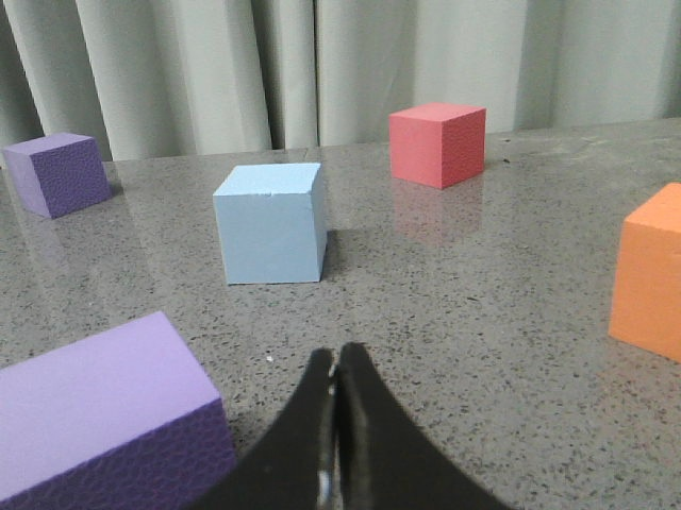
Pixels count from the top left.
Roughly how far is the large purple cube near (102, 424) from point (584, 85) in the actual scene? Straight line: 63.6 centimeters.
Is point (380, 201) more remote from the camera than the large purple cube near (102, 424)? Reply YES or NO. YES
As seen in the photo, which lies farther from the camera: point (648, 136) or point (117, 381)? Point (648, 136) is deeper.
